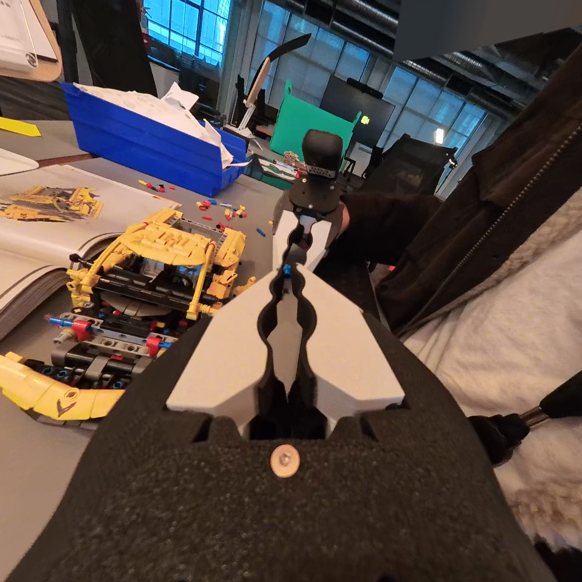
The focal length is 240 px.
What's the front-to-back distance from the open instruction book at (47, 226) to the blue bin at (151, 145), relative to the camera?
(A) 22.3cm (B) 12.6cm
Answer:
(A) 22.3cm
the depth at the spot at pixel (456, 398)?
(A) 21.7cm (B) 10.1cm
Answer:
(A) 21.7cm
What's the difference between how far the spot at pixel (12, 107) is and how far the spot at pixel (73, 274) is from the camera?
(A) 318.9cm (B) 201.3cm (C) 505.4cm
Answer:
(B) 201.3cm
